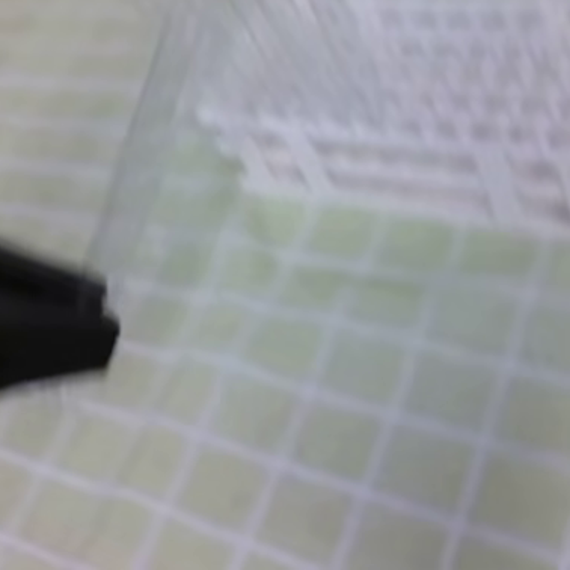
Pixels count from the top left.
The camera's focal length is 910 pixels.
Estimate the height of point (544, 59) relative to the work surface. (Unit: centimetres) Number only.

6.4

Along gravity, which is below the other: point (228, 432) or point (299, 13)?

point (228, 432)

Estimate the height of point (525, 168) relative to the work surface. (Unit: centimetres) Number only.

5.5

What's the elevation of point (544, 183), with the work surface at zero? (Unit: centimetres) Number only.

4.4

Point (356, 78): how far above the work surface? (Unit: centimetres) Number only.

6.1

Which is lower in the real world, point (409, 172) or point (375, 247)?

point (375, 247)

